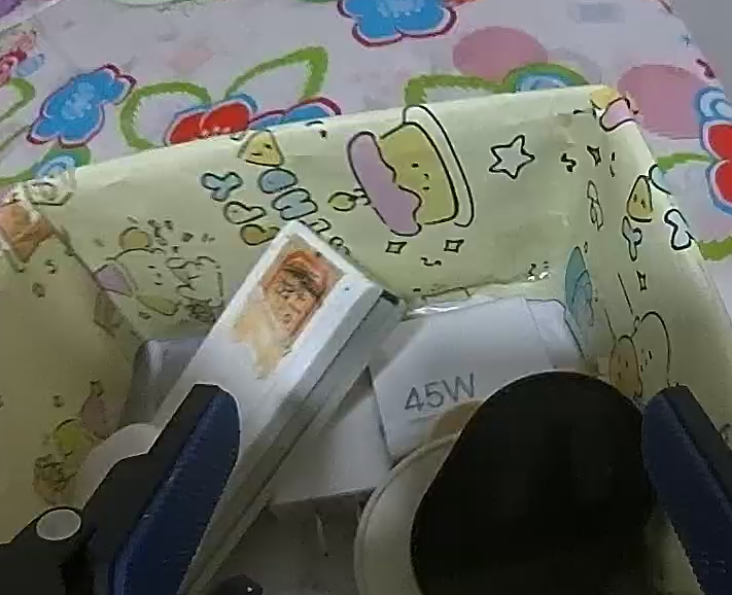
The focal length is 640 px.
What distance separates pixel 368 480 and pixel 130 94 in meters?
0.30

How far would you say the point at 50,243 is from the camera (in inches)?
7.47

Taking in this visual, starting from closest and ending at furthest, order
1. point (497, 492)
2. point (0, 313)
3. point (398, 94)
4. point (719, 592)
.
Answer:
point (719, 592)
point (497, 492)
point (0, 313)
point (398, 94)

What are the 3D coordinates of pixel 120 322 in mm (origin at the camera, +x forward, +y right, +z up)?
(229, -93, -11)

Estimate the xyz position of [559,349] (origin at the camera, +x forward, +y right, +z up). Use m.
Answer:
(0.197, 0.062, -0.017)

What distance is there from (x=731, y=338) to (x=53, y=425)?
7.42 inches

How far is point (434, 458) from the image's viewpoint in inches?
6.88

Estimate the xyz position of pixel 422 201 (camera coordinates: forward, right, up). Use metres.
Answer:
(0.190, 0.017, 0.029)

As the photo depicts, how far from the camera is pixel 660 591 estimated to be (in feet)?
0.49

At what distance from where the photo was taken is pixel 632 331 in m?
0.16

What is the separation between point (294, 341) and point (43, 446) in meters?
0.09

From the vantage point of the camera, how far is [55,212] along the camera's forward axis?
18.5 cm

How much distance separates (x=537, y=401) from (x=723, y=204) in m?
0.17

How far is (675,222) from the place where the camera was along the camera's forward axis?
0.14 meters

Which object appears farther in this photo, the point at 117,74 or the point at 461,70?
the point at 117,74

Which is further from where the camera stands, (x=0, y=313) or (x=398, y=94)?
(x=398, y=94)

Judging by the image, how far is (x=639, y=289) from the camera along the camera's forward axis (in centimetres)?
14.9

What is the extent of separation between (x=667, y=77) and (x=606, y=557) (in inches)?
10.60

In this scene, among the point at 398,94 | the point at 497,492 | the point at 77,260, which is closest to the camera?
the point at 497,492

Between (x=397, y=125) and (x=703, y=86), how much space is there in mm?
224

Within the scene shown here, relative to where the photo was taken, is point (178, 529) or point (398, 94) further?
point (398, 94)

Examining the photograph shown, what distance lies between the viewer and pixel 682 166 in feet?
0.88

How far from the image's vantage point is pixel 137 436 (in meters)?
0.17
